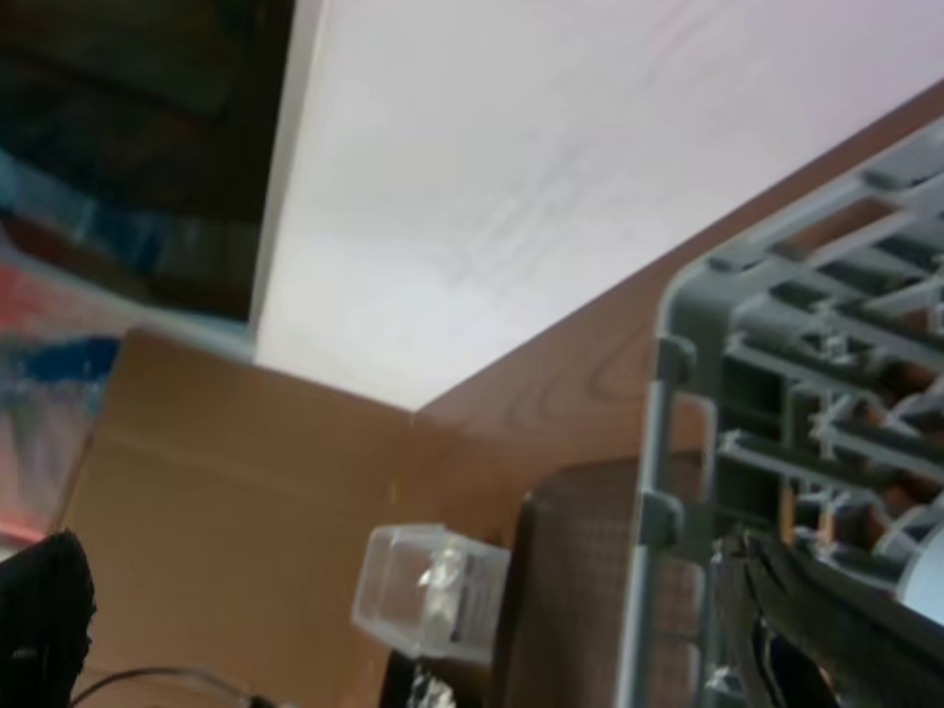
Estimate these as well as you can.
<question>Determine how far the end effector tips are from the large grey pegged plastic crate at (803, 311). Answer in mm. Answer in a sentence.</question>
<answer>The straight-line distance between the gripper tips and the large grey pegged plastic crate is 364 millimeters.</answer>
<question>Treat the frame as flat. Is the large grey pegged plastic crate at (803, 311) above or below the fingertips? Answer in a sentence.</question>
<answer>The large grey pegged plastic crate at (803, 311) appears above the fingertips in the frame.</answer>
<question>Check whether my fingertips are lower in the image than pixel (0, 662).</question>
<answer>No.</answer>
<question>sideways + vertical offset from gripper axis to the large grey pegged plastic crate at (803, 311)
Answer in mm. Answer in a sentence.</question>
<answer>To center the large grey pegged plastic crate at (803, 311) on the tool axis, the gripper moves 236 millimeters to the right and 59 millimeters down.</answer>
